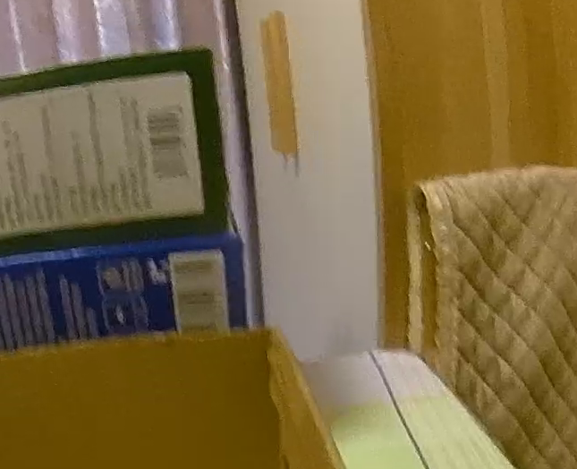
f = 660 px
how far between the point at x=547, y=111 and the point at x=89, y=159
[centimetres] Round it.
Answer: About 52 centimetres
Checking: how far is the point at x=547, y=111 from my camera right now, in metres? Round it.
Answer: About 0.71 metres
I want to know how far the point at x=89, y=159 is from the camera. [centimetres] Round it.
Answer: About 43 centimetres
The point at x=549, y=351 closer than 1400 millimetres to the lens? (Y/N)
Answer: Y
